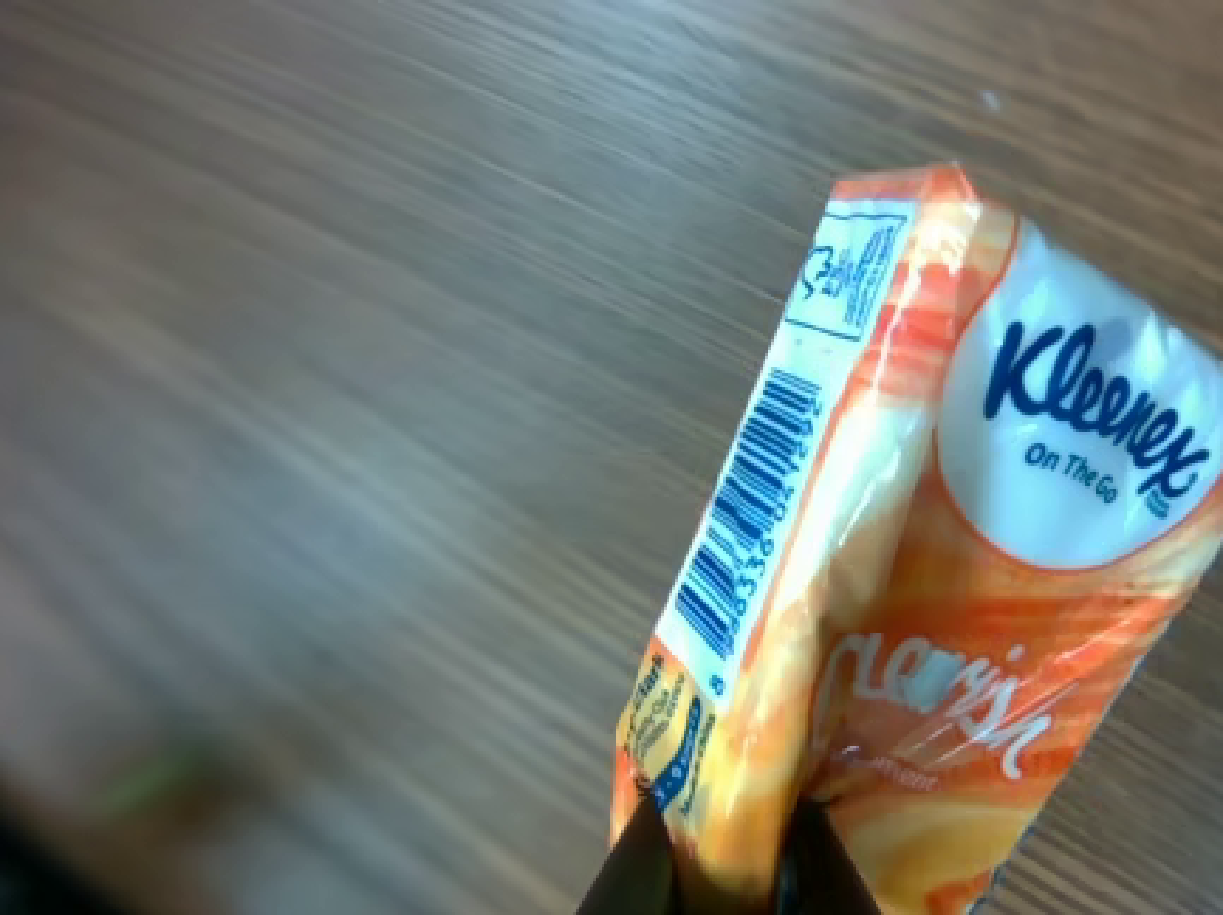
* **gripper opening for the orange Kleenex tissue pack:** 6.3 cm
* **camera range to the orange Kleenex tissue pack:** 7.8 cm
